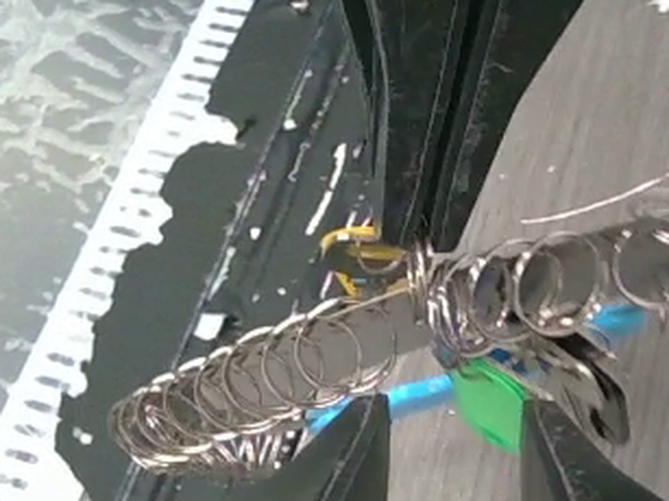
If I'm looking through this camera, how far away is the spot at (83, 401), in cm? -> 38.7
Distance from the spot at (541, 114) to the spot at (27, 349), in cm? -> 26.0
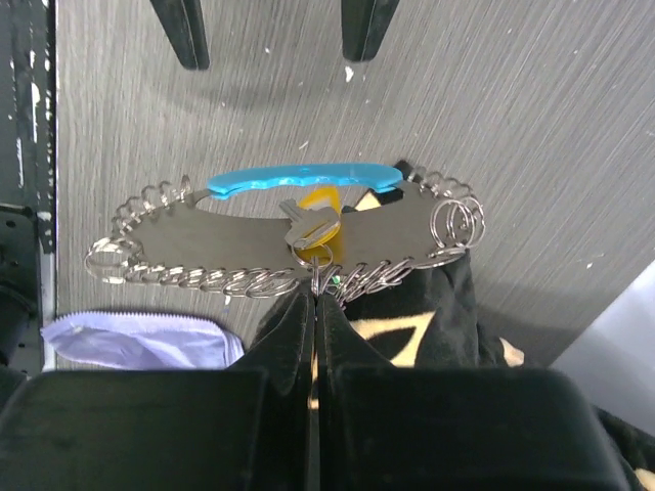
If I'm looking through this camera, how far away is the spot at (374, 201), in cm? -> 37.0
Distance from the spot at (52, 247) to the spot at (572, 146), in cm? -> 48.9
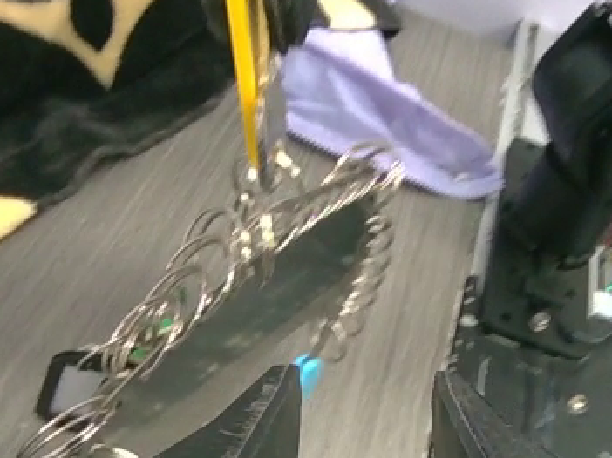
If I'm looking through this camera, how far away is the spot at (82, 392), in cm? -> 31.8
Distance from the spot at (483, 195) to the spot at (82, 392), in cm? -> 29.9
